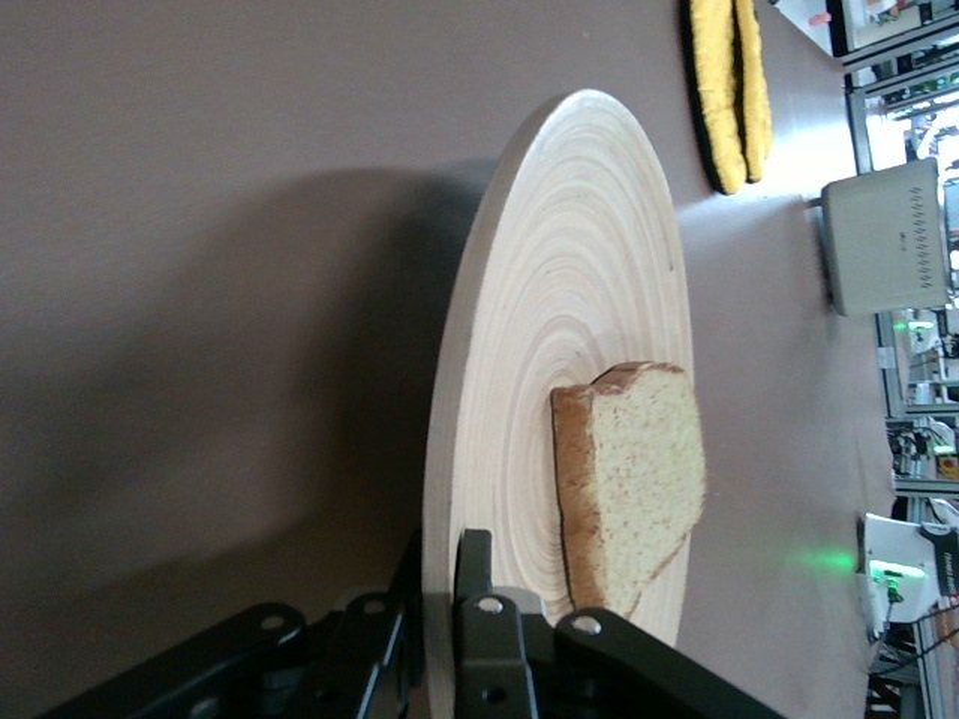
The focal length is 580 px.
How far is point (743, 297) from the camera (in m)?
0.623
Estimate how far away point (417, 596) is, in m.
0.131
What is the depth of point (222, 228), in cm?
18.2
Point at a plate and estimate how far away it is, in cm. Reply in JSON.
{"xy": [570, 300], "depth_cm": 24.5}
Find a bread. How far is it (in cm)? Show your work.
Position in the image: (637, 480)
Opposite edges: (621, 365), (640, 598)
Apparent span = sqrt((640 - 621)^2 + (598 - 365)^2) = 234 px
Actual span ≈ 10.6 cm
Distance from the camera = focal length * actual span / apparent span = 580 * 10.6 / 234 = 26.3 cm
